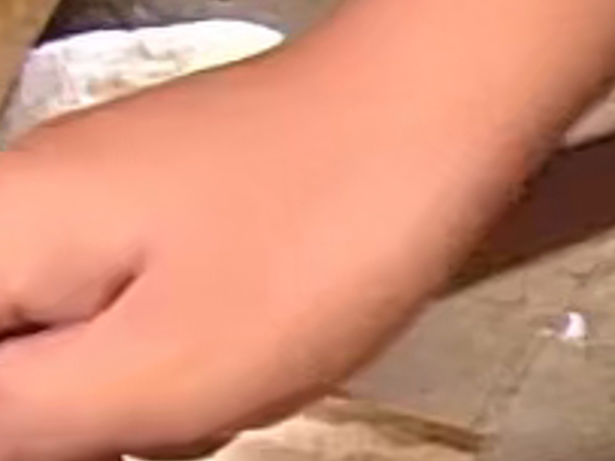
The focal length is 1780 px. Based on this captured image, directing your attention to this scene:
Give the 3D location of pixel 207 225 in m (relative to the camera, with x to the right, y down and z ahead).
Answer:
(-0.017, -0.001, 0.302)

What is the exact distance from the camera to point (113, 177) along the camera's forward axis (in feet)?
1.009

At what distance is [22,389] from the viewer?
12.24 inches

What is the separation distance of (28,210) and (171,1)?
31.8 centimetres

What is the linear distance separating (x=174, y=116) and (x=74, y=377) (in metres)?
0.049

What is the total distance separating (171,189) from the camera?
0.304 m

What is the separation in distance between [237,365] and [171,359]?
0.011m

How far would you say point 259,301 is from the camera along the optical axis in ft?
0.989

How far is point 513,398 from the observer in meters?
0.583

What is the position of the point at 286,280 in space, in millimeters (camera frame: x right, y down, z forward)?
(-4, 8, 301)

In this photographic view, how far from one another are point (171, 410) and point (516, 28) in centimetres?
8.7

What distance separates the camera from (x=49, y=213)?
31.1 centimetres

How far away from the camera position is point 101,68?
21.04 inches

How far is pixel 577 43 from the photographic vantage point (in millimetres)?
300

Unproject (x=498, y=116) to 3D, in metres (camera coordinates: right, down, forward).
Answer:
(0.032, -0.019, 0.300)

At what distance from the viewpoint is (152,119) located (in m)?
0.316

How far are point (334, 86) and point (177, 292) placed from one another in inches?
1.74

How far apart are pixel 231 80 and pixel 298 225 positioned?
36 mm
